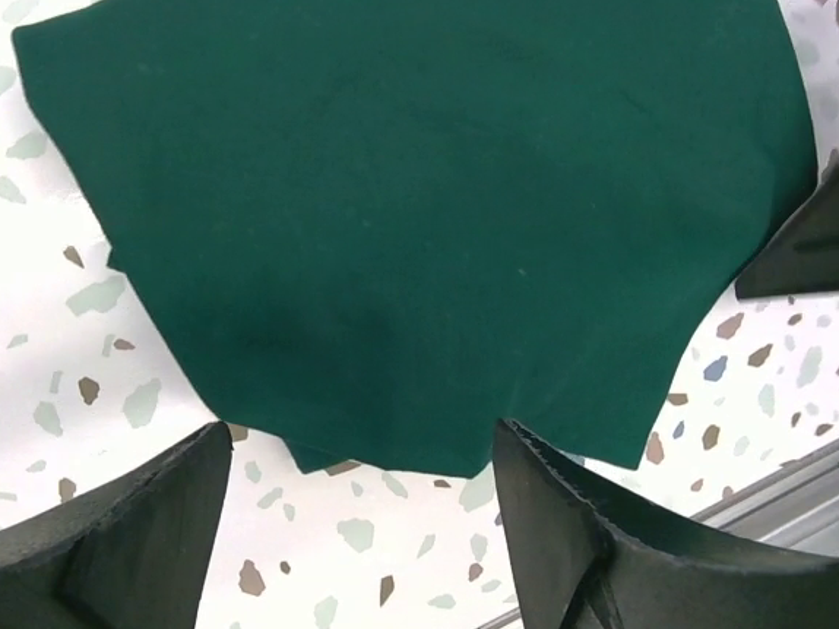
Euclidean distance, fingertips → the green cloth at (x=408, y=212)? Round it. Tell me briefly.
Measured from the fingertips, the green cloth at (x=408, y=212) is 0.11 meters away.

